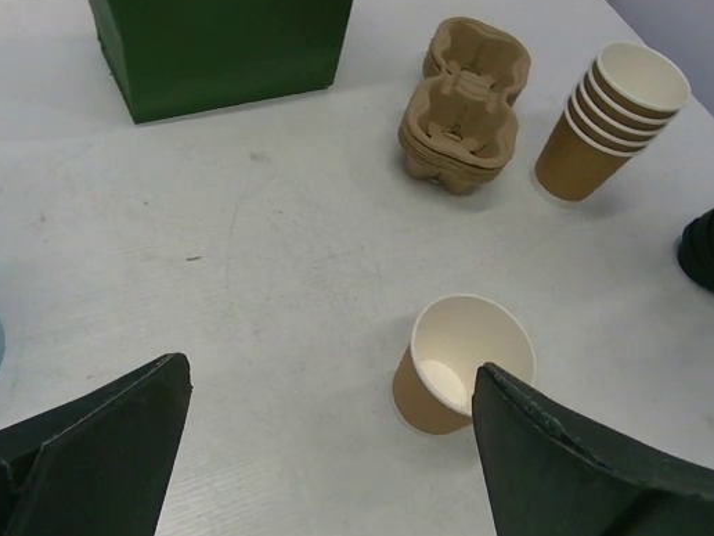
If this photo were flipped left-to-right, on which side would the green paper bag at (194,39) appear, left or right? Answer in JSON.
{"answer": "right"}
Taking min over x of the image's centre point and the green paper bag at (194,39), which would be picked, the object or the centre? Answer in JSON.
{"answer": "the object"}
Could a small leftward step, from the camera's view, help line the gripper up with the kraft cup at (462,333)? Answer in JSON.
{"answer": "no"}
